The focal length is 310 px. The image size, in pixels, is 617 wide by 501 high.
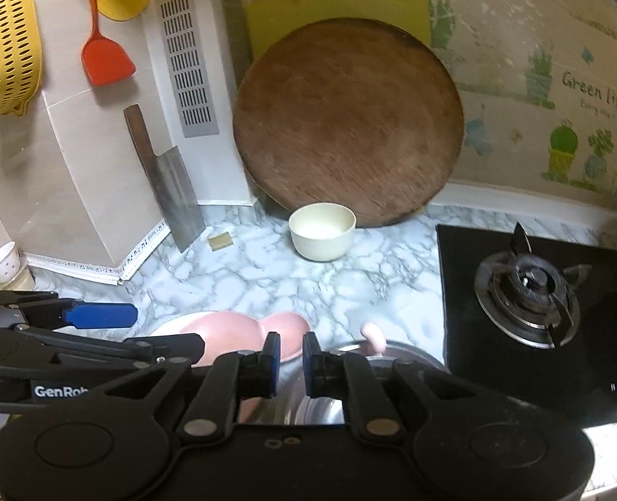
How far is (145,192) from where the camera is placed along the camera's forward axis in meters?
0.50

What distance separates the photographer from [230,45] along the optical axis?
446mm

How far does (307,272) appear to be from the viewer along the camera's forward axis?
514 mm

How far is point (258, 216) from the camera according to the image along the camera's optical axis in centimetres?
62.9

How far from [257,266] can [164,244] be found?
0.19 metres

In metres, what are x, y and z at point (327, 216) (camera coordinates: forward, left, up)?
(0.576, -0.036, 0.063)

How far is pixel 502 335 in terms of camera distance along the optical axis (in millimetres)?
362

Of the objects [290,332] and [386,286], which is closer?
[290,332]

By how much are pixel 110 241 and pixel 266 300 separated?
27.8 cm

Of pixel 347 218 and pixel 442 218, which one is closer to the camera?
pixel 347 218

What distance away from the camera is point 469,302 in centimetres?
42.0

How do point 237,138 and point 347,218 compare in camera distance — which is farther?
point 347,218

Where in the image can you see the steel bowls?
[408,356]

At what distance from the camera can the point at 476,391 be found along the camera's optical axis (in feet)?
0.21

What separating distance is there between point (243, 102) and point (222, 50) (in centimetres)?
10.9

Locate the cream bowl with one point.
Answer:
(322, 231)

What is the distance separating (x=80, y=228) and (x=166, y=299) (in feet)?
0.65

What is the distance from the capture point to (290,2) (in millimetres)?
429

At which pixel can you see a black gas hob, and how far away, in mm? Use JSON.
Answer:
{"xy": [528, 287], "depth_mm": 390}

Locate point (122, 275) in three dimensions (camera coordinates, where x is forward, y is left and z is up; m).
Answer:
(0.458, 0.316, -0.039)
